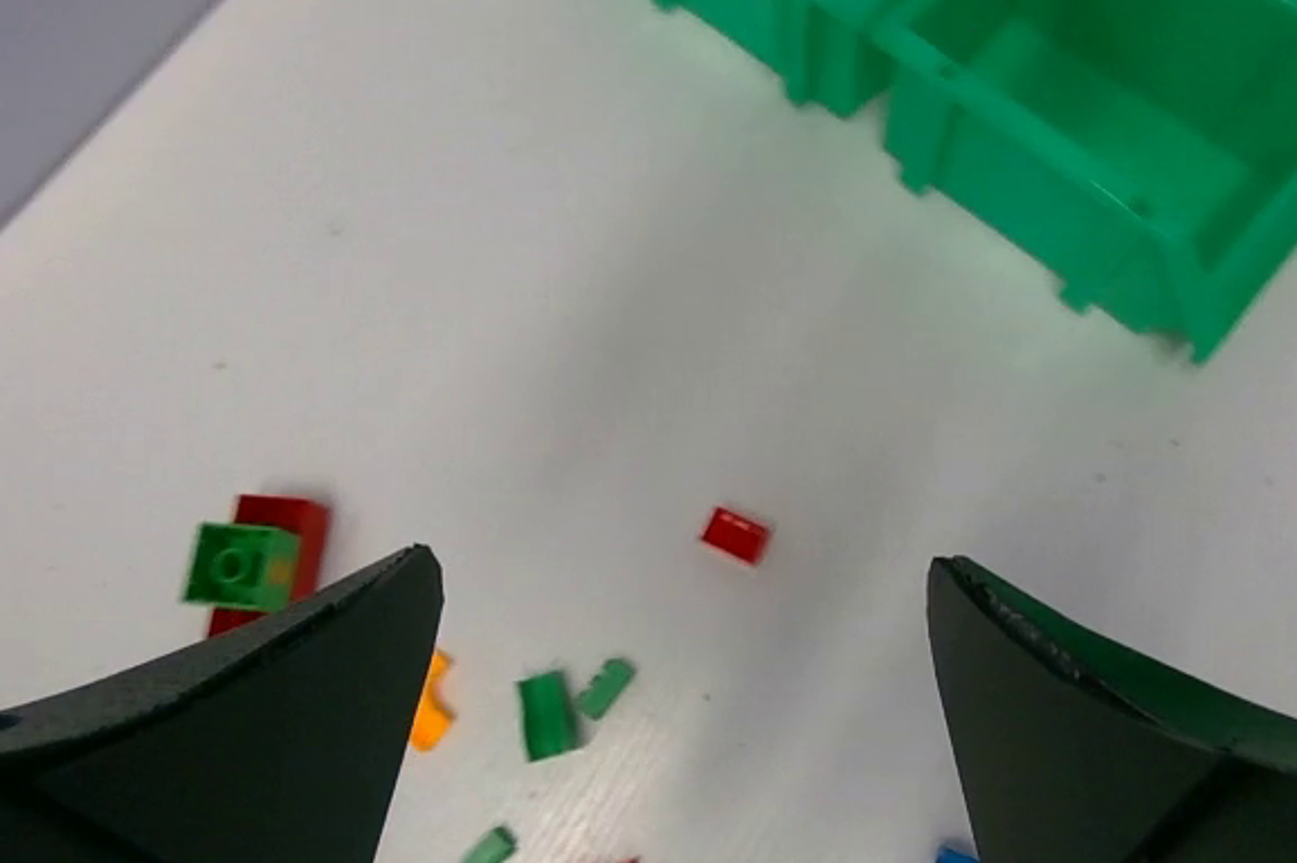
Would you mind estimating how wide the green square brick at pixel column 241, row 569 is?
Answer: roughly 3.6 cm
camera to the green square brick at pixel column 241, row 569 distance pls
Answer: roughly 33.9 cm
